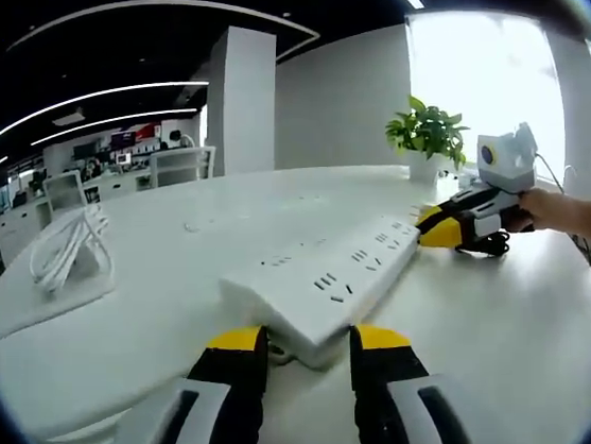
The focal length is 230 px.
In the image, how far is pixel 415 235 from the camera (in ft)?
0.692

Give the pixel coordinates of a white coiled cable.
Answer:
(68,249)

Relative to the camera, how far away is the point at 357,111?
7.747ft

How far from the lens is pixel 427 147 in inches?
27.82

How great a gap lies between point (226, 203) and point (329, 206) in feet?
0.683

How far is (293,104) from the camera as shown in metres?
3.103

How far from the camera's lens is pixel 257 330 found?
0.099 m

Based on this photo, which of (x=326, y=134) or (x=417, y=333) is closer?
(x=417, y=333)

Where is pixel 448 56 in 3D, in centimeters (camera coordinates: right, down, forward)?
(150.0, -165.2, 137.6)

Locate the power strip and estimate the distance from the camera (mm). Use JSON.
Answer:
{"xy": [322, 276], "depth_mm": 135}

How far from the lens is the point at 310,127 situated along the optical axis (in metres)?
2.969

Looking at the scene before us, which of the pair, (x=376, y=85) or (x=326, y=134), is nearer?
(x=376, y=85)

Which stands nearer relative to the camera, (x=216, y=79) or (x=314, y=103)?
(x=216, y=79)

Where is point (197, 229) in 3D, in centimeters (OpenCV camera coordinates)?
(-14.3, 1.2, 30.8)

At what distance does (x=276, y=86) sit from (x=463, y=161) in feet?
11.245

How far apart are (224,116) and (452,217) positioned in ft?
8.453

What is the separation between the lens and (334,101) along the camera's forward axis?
2.558 m

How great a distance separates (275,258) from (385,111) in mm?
2508

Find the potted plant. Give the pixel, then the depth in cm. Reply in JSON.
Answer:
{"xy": [428, 131], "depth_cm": 69.6}

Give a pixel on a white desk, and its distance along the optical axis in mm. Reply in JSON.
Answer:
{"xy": [144, 318], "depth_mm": 129}

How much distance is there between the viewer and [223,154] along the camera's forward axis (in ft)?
7.890
